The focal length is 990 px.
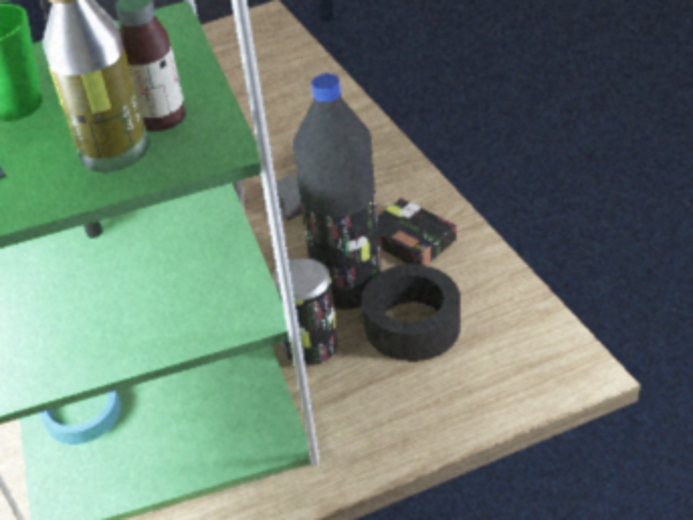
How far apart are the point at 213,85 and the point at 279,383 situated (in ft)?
1.34

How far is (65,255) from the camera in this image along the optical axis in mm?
1035

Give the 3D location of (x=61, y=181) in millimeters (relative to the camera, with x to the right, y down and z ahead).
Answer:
(-236, -66, 799)

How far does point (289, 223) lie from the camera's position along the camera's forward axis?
1.37 m

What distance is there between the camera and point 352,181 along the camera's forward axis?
43.73 inches

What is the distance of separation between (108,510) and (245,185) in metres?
0.56

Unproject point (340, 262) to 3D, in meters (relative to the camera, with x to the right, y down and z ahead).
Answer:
(-0.008, 0.002, 1.191)

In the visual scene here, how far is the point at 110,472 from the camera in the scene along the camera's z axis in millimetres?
1076

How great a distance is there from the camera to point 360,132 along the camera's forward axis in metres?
1.10

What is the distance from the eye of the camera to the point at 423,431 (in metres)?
1.11

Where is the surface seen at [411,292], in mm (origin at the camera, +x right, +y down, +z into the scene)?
(78, 39, 1237)

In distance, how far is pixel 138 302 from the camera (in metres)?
0.98

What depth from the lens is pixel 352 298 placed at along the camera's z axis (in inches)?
48.64

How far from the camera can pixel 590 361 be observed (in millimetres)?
1167
